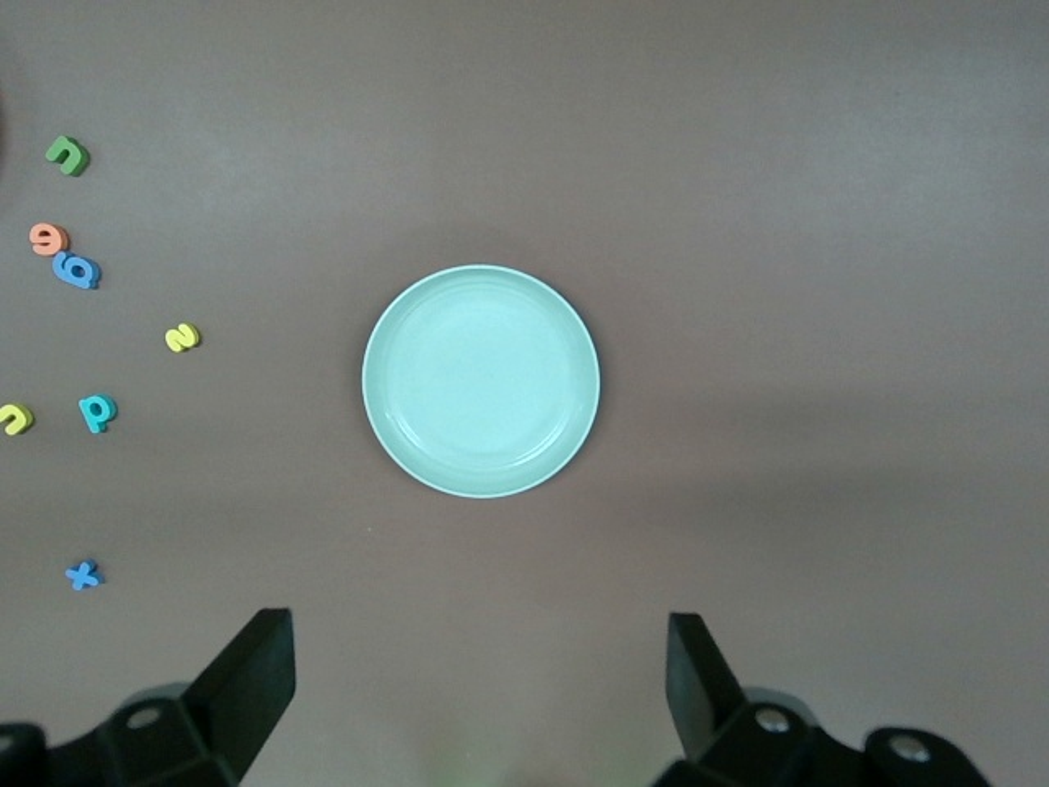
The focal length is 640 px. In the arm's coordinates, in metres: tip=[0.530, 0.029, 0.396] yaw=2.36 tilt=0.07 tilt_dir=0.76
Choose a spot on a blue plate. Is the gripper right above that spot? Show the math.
Blue plate: at (482, 377)
Spot straight below the gripper: (512, 382)
Gap right in the picture ≈ -0.025 m
Gap up in the picture ≈ 0.004 m
Picture right, in the arm's axes = (cos(yaw), sin(yaw)) = (cos(2.36), sin(2.36)) = (-0.710, 0.704)
Picture up, in the arm's axes = (-sin(yaw), cos(yaw)) = (-0.704, -0.710)
Move = gap right × picture right + gap up × picture up = -0.025 × (-0.710, 0.704) + 0.004 × (-0.704, -0.710) = (0.015, -0.020) m
Goal = tip + move = (0.530, 0.029) + (0.015, -0.020) = (0.545, 0.009) m
Distance to move = √(0.015² + (-0.020)²) = 0.025 m
Lined up (within 0.02 m)? 0.025 ≥ 0.02, so no
